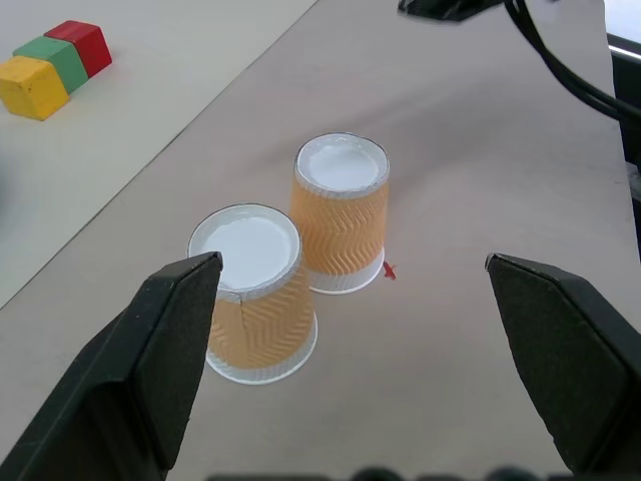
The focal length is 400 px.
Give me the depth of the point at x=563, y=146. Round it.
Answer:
~38 centimeters
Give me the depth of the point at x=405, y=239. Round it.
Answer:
~30 centimeters
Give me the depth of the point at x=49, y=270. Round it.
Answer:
~27 centimeters
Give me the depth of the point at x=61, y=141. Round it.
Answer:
~36 centimeters
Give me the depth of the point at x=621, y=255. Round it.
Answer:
~29 centimeters
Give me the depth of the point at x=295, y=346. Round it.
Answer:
~22 centimeters
